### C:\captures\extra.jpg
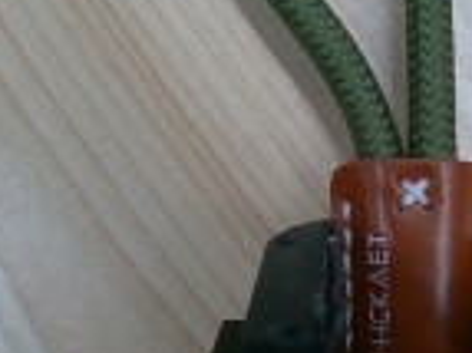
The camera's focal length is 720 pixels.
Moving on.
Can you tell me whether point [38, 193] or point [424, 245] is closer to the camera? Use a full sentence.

Measured from the camera, the closer of point [38, 193] and point [424, 245] is point [424, 245].

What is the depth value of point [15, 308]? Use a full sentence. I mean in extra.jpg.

From the lens, point [15, 308] is about 5 in away.

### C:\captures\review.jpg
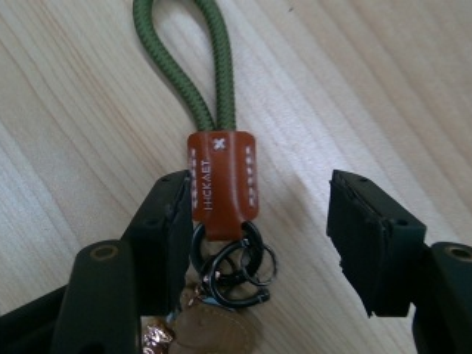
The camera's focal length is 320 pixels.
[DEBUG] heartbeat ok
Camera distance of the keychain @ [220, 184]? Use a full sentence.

The depth at the keychain @ [220, 184] is 4 in.

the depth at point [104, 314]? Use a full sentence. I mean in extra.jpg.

The depth of point [104, 314] is 5 in.

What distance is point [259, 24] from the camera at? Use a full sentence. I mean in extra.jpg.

Judging by eye, point [259, 24] is 5 in from the camera.

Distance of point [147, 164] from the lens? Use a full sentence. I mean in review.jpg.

The depth at point [147, 164] is 5 in.

